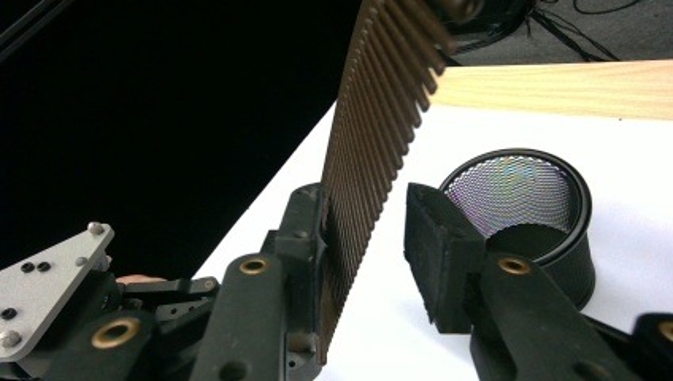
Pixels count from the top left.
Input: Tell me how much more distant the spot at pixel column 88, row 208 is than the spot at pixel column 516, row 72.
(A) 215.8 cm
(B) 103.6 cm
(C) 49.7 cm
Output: (C) 49.7 cm
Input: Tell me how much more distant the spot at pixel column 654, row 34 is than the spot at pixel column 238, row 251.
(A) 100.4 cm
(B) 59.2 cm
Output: (B) 59.2 cm
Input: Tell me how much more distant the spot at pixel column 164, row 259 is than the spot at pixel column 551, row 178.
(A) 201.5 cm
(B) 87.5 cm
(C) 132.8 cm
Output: (B) 87.5 cm
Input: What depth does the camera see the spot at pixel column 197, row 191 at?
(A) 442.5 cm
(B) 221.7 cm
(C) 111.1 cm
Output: (C) 111.1 cm
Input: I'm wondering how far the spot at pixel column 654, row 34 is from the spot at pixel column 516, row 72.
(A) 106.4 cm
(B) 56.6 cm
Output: (A) 106.4 cm
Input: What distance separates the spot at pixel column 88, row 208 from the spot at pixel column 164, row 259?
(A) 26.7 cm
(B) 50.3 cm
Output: (A) 26.7 cm
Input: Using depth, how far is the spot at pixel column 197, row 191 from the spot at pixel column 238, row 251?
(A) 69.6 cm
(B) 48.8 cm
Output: (A) 69.6 cm
